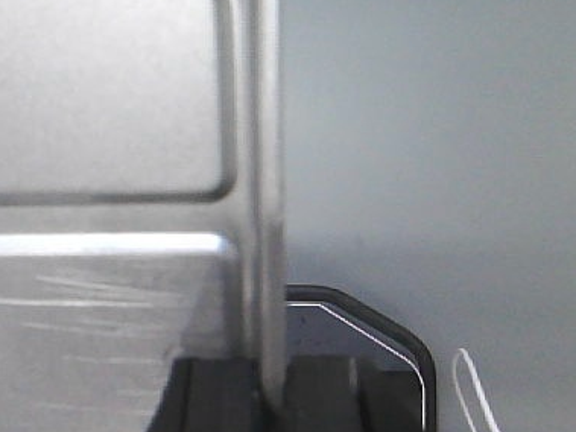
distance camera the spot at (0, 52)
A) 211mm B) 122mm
B) 122mm
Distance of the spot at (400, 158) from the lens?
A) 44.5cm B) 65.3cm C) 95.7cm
C) 95.7cm
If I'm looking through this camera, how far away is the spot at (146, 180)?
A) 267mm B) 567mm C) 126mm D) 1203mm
C) 126mm
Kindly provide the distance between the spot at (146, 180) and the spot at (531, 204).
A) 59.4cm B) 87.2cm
B) 87.2cm
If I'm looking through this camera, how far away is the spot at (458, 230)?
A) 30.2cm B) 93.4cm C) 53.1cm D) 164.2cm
B) 93.4cm
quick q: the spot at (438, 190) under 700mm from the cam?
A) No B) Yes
A) No
